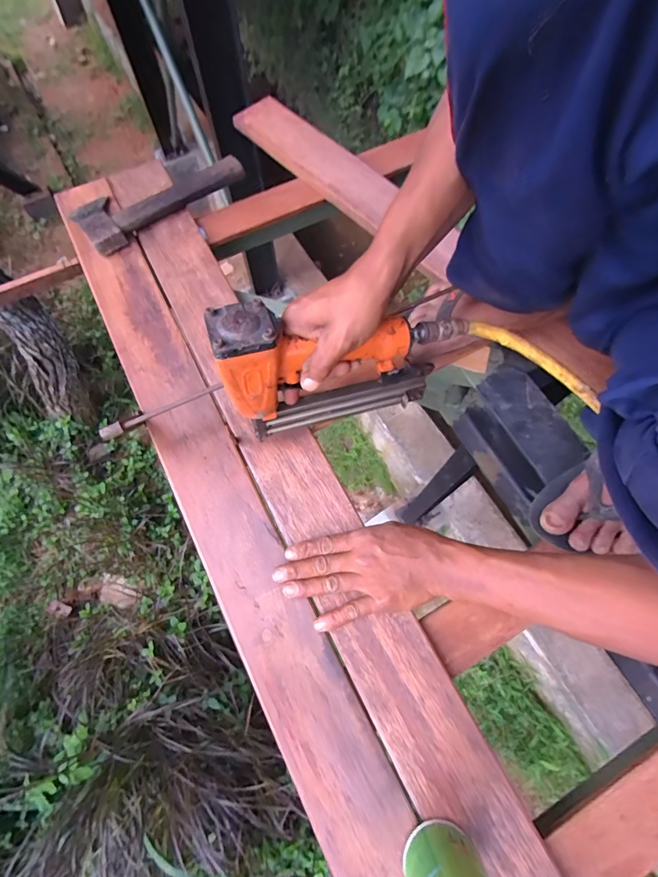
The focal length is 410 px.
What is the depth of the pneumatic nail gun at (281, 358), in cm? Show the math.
Edges: (221, 383), (467, 324)
Real size parallel to the image plane: about 26.5 cm
Size in the image = sqrt((467 - 221)^2 + (383 - 324)^2) = 253 px
Distance = focal length * real size / size in the image = 410 * 26.5 / 253 = 42.9 cm
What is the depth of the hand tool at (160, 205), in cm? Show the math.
Edges: (89, 239), (234, 157)
Real size parallel to the image plane: about 26.2 cm
Size in the image = sqrt((234 - 89)^2 + (239 - 157)^2) = 167 px
Distance = focal length * real size / size in the image = 410 * 26.2 / 167 = 64.3 cm
